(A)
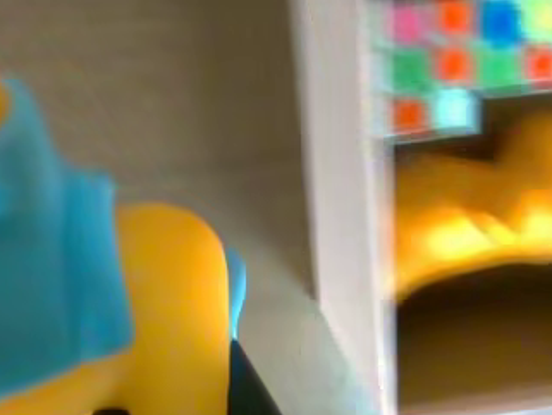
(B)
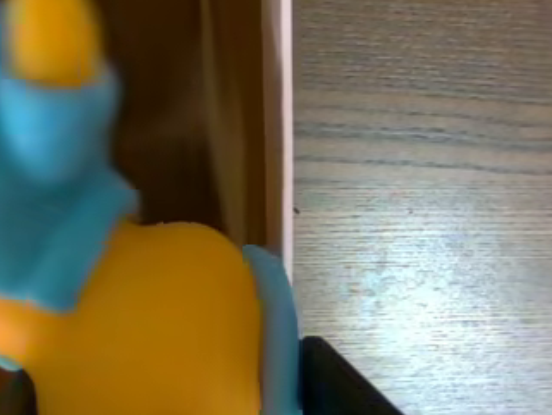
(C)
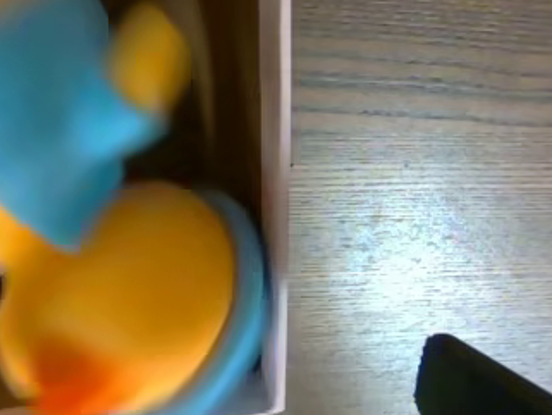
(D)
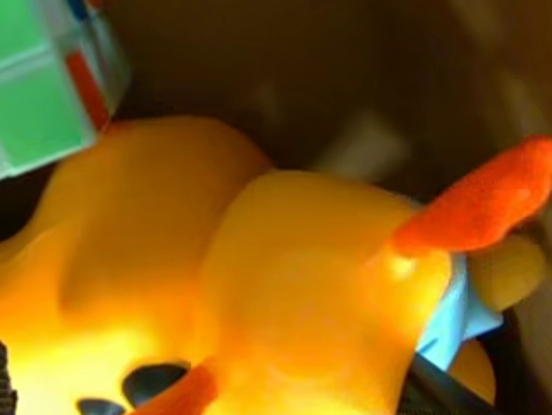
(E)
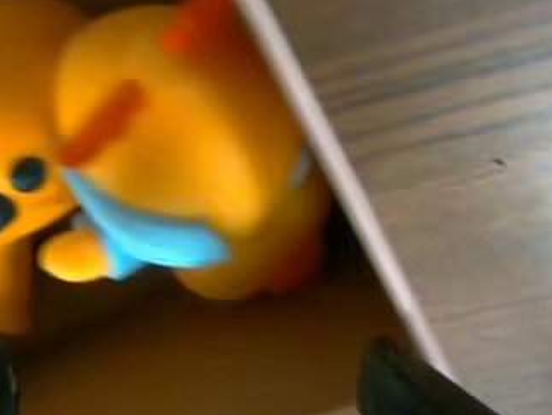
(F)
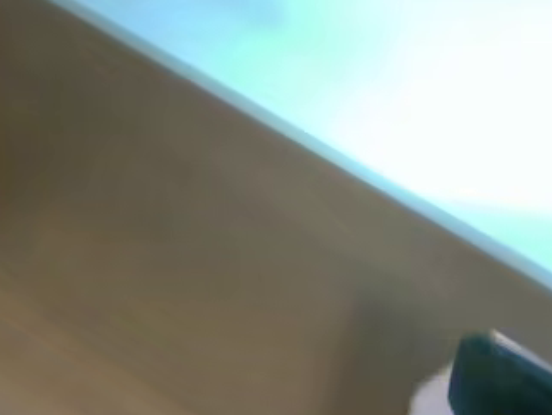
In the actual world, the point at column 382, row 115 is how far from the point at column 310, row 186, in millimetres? 128
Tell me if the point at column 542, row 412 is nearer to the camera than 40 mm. No.
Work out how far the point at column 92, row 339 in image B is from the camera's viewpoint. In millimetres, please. 81
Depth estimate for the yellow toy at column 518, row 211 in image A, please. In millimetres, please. 255
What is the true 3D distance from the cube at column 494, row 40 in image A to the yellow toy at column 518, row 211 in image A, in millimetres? 73
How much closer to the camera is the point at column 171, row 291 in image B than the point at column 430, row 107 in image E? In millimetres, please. 98
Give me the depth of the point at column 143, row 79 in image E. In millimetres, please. 113
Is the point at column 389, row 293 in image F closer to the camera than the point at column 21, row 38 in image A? No.
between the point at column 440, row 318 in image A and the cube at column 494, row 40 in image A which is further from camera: point at column 440, row 318 in image A
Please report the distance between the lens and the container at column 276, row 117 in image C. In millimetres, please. 101
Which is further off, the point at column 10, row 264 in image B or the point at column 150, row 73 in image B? point at column 150, row 73 in image B
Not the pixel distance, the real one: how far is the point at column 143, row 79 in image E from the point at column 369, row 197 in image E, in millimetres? 103
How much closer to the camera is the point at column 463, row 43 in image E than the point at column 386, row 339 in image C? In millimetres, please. 93
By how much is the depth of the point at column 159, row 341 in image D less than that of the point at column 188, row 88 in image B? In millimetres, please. 96
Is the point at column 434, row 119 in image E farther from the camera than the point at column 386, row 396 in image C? No.
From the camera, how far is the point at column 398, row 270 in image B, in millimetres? 247
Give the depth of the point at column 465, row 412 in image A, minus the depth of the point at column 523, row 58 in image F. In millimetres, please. -382
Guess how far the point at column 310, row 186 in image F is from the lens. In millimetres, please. 681
